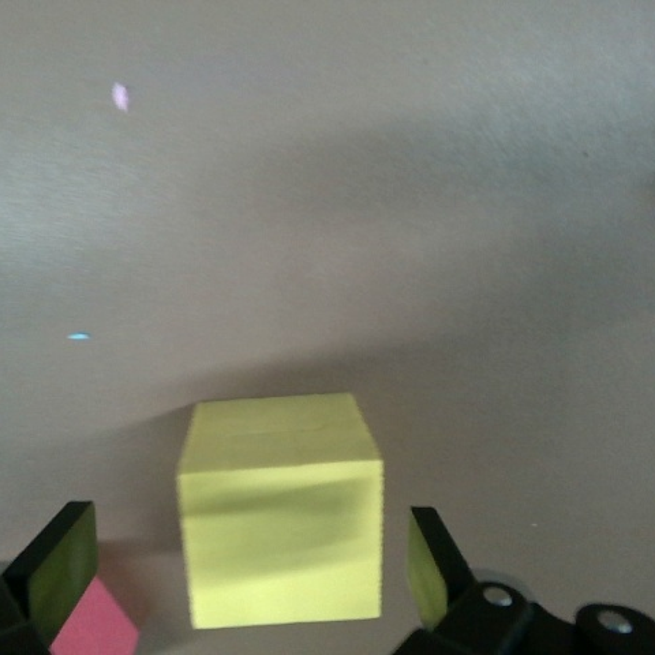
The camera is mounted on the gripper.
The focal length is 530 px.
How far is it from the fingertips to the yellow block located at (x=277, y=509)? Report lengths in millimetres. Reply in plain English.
The yellow block located at (x=277, y=509) lies roughly 11 millimetres from the fingertips.

